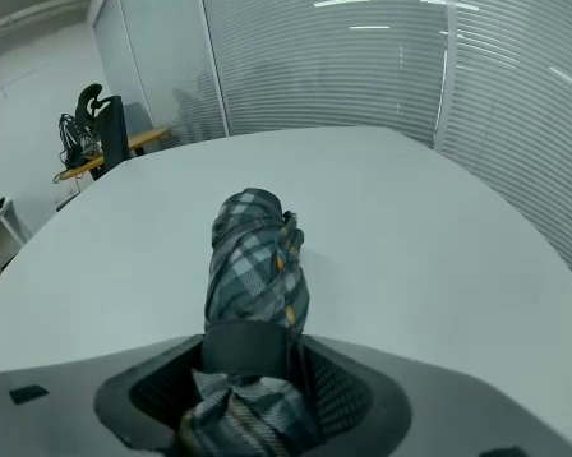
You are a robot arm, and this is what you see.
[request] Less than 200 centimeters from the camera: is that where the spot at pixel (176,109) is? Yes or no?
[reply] yes
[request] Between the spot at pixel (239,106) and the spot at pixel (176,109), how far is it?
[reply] ~630 millimeters
